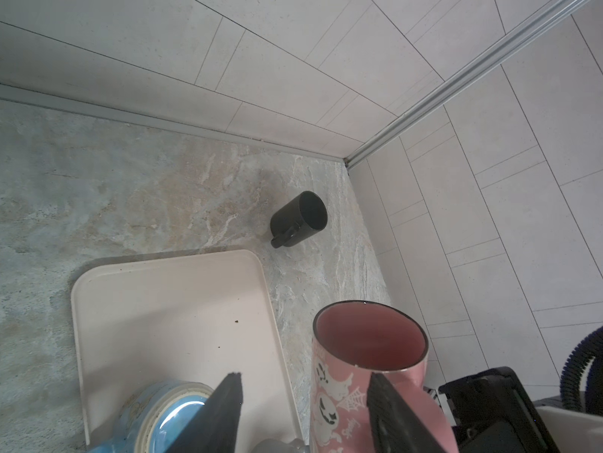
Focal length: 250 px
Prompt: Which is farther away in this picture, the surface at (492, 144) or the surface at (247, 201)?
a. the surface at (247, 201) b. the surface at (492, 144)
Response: b.

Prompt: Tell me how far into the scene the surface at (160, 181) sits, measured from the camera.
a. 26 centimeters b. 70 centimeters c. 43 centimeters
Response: c.

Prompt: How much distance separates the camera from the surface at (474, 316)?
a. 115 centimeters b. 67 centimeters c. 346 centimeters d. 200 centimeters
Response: b.

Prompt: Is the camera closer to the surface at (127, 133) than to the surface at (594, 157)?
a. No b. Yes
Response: b.

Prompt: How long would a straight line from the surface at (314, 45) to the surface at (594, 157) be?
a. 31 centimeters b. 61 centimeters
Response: b.

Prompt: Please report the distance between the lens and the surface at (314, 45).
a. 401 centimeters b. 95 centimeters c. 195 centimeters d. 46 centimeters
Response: d.

